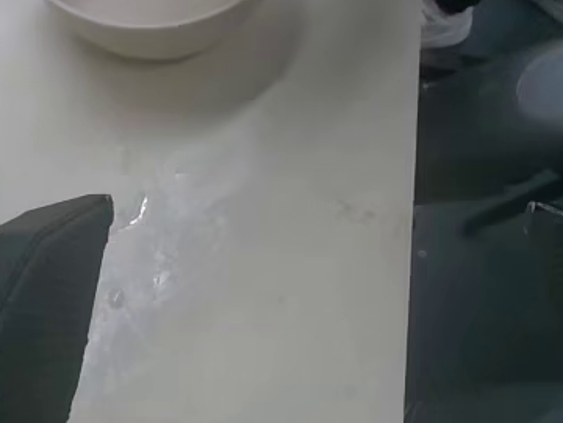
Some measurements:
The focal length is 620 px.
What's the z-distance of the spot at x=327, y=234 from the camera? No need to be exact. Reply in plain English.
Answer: The spot at x=327, y=234 appears at a camera distance of 28 centimeters.
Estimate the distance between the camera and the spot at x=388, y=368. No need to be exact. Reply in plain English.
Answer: The camera sees the spot at x=388, y=368 at a depth of 25 centimeters.
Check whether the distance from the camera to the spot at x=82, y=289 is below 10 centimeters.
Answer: yes
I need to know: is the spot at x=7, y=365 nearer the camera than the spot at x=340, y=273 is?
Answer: yes
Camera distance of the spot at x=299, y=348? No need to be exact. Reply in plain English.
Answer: The spot at x=299, y=348 appears at a camera distance of 26 centimeters.
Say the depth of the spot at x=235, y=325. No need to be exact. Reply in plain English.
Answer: The camera sees the spot at x=235, y=325 at a depth of 26 centimeters.
